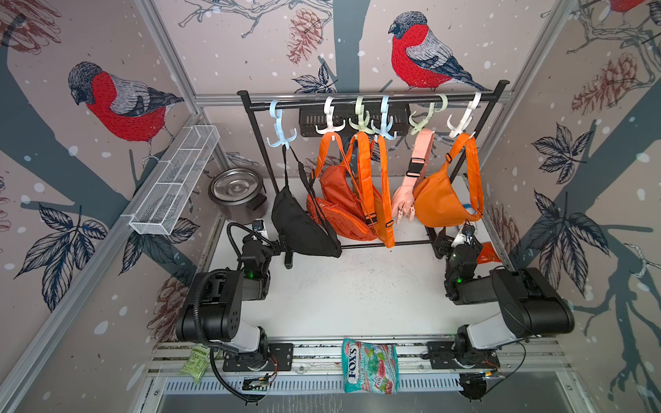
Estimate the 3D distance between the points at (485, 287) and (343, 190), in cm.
47.9
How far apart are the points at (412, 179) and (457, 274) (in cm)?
30.8
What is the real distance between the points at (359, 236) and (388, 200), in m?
0.194
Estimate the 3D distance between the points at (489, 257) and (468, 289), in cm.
36.0
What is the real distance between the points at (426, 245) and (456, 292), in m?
0.290
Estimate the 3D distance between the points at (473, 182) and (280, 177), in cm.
85.4
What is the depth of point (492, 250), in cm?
97.0
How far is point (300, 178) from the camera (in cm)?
74.4
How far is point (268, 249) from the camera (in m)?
0.817
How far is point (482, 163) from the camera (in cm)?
117.7
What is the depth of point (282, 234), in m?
0.853
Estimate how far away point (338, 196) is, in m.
0.876
